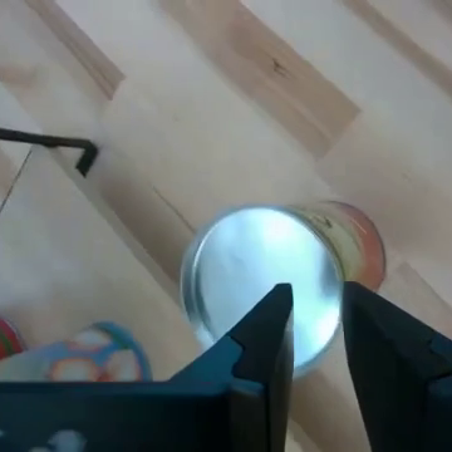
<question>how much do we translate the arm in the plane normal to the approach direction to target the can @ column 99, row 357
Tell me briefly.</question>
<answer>Adjust 11.1cm to the left and 9.1cm down.</answer>
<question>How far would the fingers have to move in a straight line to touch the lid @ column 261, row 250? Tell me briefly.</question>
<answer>That's about 4.7cm.</answer>
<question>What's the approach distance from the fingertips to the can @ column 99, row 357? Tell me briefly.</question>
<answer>It's 9.4cm.</answer>
